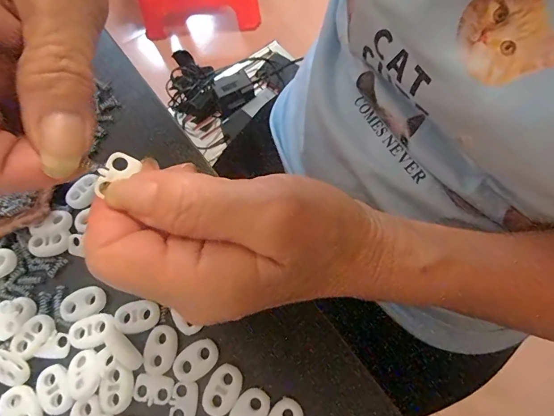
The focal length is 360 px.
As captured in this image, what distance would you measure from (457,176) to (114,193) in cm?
19.9

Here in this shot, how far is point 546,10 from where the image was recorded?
0.145 meters

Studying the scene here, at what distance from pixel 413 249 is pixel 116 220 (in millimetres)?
119

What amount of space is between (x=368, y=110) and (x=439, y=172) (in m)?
0.069

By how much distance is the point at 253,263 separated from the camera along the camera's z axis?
11.8cm

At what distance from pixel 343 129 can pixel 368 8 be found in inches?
3.41

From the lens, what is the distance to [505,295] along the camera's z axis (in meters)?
0.193

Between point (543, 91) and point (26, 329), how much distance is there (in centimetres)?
26.4

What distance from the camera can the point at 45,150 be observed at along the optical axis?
117 millimetres

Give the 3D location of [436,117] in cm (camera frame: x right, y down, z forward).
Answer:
(8.9, -5.0, 19.8)

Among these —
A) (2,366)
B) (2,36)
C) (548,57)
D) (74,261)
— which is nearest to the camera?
(2,36)

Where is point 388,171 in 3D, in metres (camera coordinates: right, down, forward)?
(0.076, -0.025, 0.243)

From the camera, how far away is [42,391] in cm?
16.8

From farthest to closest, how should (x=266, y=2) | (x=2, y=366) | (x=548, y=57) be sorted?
1. (x=266, y=2)
2. (x=2, y=366)
3. (x=548, y=57)

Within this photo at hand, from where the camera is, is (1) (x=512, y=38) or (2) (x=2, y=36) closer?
(2) (x=2, y=36)

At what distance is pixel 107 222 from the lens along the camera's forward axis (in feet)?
0.410

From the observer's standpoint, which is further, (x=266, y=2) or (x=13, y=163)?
(x=266, y=2)

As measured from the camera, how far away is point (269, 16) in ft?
4.877

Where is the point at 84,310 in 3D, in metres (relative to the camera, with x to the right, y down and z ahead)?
(-0.098, 0.052, 0.181)

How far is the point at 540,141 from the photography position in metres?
0.155

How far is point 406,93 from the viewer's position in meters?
0.207

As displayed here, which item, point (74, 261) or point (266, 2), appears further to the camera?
point (266, 2)

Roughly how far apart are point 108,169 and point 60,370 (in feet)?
0.361
